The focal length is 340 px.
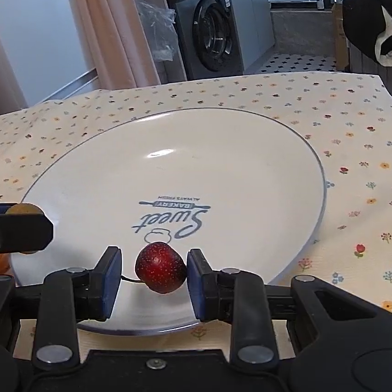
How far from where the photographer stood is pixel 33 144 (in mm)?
394

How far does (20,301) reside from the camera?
0.267 feet

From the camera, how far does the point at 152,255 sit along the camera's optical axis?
0.455 ft

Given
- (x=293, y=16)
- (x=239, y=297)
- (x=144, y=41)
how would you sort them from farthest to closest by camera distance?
(x=293, y=16)
(x=144, y=41)
(x=239, y=297)

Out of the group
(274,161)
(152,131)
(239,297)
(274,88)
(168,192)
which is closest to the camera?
(239,297)

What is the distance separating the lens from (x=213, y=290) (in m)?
0.10

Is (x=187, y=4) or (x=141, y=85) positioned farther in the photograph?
(x=187, y=4)

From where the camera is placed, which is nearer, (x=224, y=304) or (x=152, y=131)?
(x=224, y=304)

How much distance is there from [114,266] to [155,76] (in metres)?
1.32

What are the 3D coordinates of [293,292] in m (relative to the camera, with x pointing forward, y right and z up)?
(0.090, 0.027, -0.027)

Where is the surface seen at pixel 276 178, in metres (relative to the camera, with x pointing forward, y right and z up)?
(0.230, 0.055, 0.012)

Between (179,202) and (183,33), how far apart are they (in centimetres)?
149.9

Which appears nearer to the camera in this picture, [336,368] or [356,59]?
[336,368]

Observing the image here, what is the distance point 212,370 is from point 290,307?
0.04 m

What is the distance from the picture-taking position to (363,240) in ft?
0.61

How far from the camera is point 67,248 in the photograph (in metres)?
0.23

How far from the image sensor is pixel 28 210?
15.7 centimetres

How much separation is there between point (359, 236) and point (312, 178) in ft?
0.15

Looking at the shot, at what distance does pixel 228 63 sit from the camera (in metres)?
1.94

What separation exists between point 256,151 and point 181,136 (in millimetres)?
69

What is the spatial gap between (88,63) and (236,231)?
1134 mm

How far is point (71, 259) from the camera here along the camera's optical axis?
217 millimetres

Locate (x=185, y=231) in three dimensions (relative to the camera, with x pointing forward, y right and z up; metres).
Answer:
(0.228, -0.007, -0.024)
